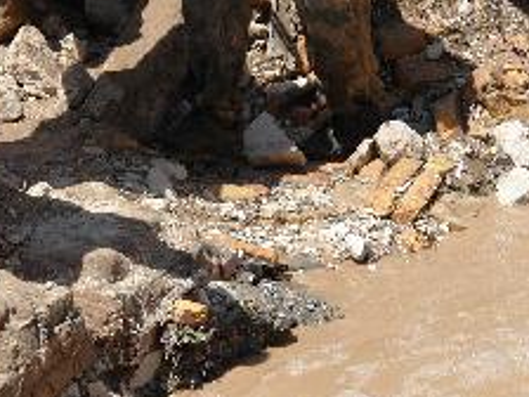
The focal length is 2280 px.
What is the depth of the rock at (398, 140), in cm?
748.8
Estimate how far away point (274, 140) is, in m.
7.535
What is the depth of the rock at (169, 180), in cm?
725.0
